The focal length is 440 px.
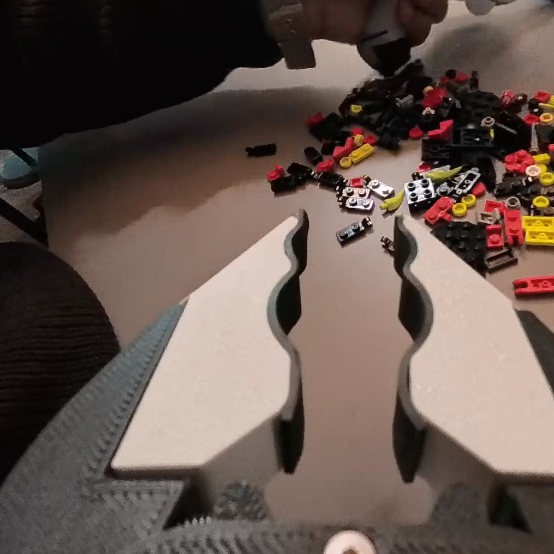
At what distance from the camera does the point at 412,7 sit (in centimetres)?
26.7

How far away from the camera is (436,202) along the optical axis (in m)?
0.237

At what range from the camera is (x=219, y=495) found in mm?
68

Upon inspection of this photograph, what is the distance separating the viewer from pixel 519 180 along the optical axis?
0.720 ft

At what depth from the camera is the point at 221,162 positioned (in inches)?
13.13

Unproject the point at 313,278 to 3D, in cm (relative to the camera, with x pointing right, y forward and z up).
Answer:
(2.4, 24.8, 0.1)

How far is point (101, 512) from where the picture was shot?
0.065 metres

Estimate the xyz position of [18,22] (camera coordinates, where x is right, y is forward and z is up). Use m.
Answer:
(-0.158, 0.306, 0.164)

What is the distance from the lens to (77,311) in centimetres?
28.2

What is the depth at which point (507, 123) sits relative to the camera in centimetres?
24.2

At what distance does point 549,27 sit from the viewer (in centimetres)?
27.8
